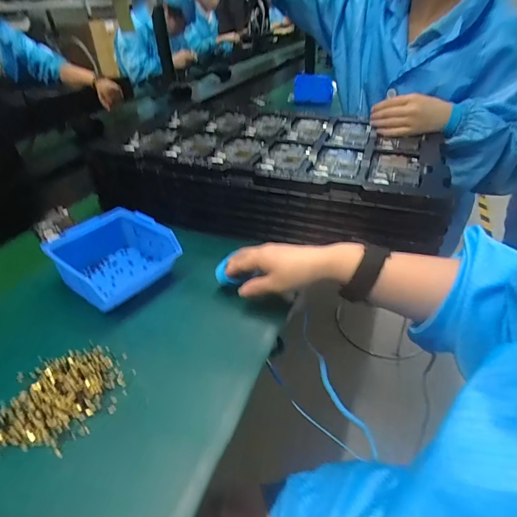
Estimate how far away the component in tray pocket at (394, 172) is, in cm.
51.2
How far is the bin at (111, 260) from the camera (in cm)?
46.3
